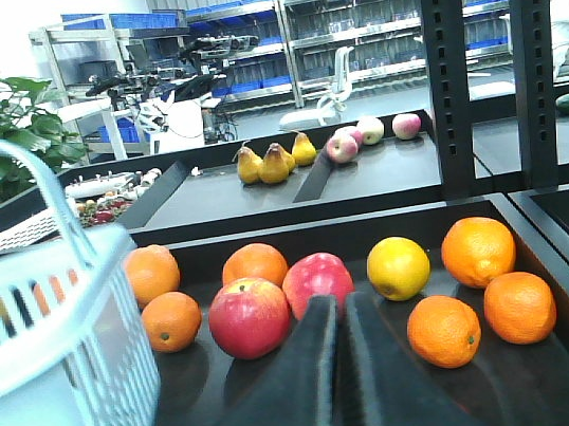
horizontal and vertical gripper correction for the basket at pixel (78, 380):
Left by 6.4 in, then down by 5.8 in
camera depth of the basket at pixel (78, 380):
12.9 in
